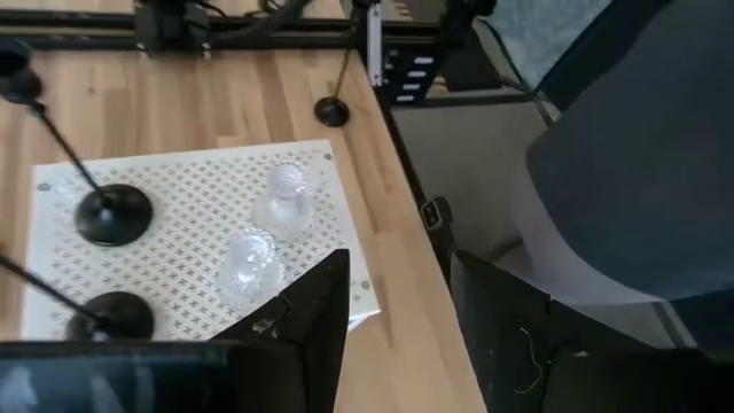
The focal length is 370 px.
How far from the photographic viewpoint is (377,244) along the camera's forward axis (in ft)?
2.018

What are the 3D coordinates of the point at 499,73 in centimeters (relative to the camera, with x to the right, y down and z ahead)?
(81.1, -84.6, 230.6)

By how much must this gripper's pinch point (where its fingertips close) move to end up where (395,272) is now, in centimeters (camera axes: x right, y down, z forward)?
(3.1, 8.3, 49.1)

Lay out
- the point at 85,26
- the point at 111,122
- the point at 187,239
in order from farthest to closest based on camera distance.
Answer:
1. the point at 85,26
2. the point at 111,122
3. the point at 187,239

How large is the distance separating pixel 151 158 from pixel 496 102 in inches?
81.99

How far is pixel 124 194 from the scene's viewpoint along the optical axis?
1.214 ft

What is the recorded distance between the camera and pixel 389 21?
2.729ft

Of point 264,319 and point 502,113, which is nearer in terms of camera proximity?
point 264,319

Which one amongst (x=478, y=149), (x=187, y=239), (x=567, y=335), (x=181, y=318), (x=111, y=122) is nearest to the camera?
(x=567, y=335)

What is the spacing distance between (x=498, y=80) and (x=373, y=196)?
1.926m

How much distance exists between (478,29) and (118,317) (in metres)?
2.691

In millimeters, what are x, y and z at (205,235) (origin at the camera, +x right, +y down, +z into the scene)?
(-174, 28, 394)

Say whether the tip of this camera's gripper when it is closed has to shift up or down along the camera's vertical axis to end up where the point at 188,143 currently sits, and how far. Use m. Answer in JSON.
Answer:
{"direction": "up", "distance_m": 0.127}

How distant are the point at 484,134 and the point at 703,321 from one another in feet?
4.351

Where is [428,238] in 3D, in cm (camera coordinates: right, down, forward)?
(10.2, 5.0, 64.6)

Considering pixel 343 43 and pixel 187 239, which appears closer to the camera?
pixel 187 239

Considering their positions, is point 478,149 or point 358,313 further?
point 478,149

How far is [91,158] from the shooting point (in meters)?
0.553

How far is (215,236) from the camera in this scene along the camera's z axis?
15.59 inches

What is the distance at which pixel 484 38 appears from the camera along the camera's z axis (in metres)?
2.439

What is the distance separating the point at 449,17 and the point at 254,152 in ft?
2.043

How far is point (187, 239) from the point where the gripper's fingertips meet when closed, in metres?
0.343

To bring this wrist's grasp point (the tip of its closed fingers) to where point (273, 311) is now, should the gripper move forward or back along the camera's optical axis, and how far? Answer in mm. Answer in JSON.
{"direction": "back", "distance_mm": 40}

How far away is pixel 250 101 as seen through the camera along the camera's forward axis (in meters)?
0.679

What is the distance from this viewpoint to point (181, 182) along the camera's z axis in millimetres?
413

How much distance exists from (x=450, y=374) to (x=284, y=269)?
0.316 m

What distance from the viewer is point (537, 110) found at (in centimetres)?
222.7
